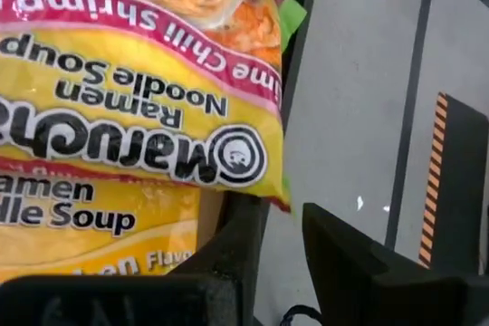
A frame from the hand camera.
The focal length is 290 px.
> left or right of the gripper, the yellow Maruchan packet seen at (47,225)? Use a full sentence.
With respect to the fingers, the yellow Maruchan packet seen at (47,225) is located on the left.
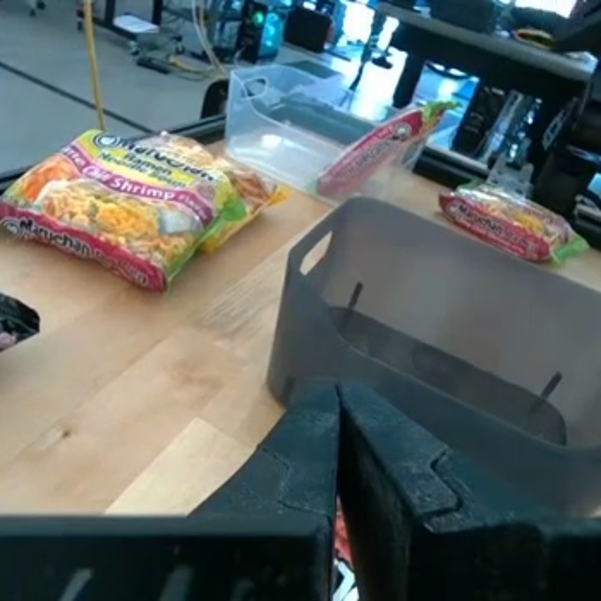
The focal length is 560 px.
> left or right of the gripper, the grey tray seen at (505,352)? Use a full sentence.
With respect to the fingers, the grey tray seen at (505,352) is located on the right.
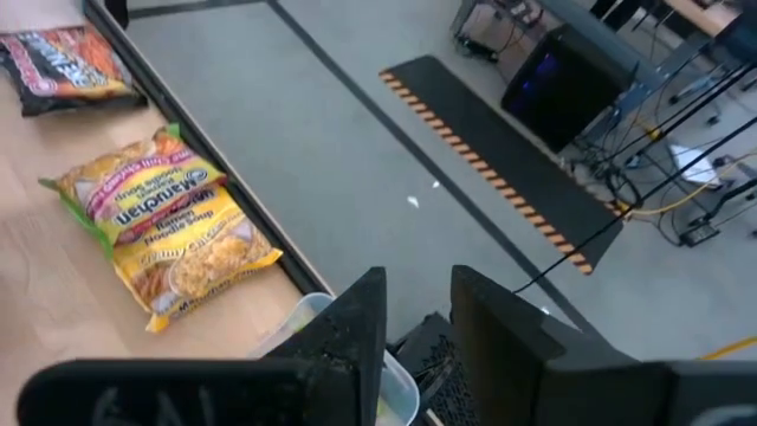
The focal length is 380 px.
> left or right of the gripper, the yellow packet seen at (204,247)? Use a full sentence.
With respect to the fingers, the yellow packet seen at (204,247) is located on the left.
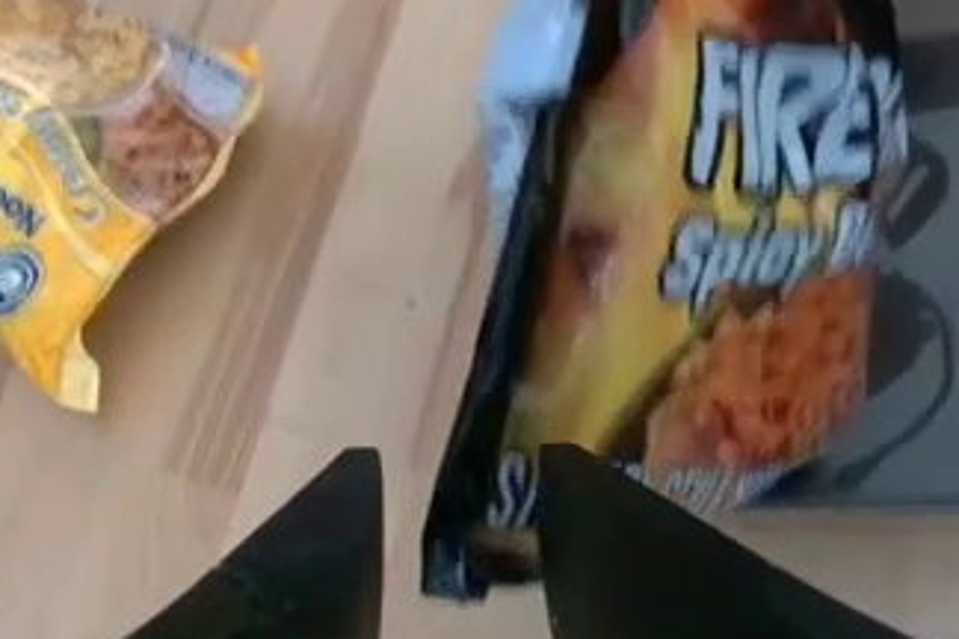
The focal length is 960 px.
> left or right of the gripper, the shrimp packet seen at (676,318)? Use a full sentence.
With respect to the fingers, the shrimp packet seen at (676,318) is located on the right.
